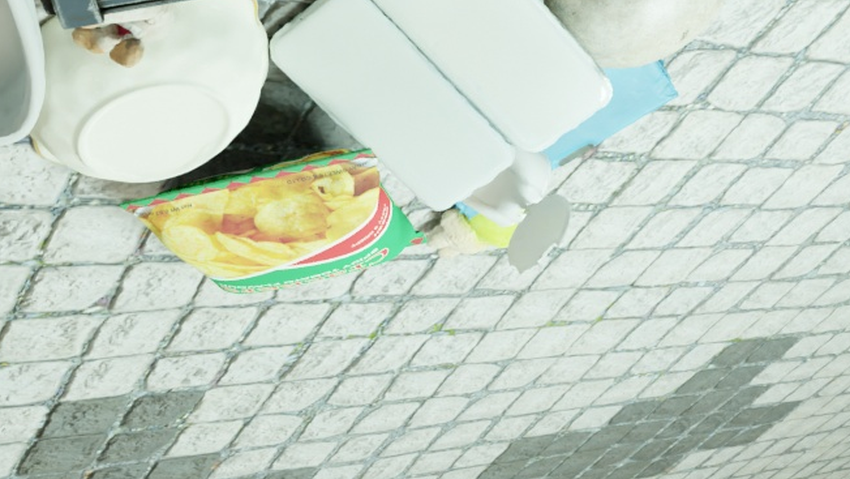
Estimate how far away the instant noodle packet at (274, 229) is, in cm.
100.1
